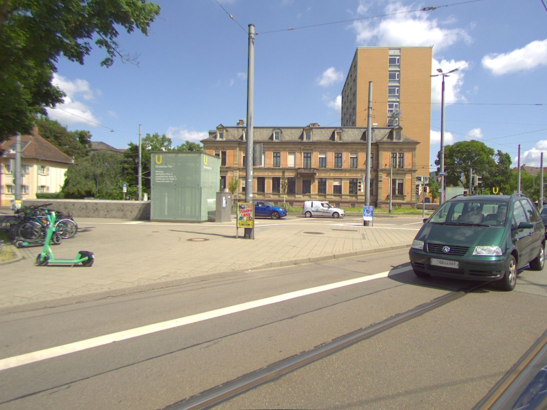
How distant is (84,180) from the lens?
177 feet

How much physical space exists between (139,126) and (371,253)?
52.7 meters

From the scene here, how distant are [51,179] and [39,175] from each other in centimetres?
270

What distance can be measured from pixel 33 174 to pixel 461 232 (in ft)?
213

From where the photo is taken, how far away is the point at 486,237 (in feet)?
19.5

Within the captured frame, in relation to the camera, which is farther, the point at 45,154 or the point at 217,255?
the point at 45,154

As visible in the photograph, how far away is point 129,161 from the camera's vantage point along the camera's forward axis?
58.7 metres

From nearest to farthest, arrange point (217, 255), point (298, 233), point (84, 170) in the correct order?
1. point (217, 255)
2. point (298, 233)
3. point (84, 170)

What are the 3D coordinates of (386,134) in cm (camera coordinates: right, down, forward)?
(1908, -1158, 5694)

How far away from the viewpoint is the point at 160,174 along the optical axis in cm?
2078

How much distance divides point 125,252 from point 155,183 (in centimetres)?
1246

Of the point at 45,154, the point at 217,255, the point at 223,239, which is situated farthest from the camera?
the point at 45,154

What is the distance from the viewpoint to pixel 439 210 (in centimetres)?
753

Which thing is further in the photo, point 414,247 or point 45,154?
point 45,154

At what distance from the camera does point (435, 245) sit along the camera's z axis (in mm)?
6392

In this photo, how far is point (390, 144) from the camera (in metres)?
54.7

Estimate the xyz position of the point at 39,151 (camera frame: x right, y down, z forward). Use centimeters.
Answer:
(-3947, -874, 5802)

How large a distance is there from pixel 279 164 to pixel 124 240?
174 feet

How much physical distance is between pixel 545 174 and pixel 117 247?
72.3 metres

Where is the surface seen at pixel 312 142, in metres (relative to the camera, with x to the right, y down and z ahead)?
(6.63, -9.97, 56.56)

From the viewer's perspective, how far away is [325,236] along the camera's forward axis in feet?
44.0

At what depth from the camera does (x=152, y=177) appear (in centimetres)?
2099

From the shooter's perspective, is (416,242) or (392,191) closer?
(416,242)
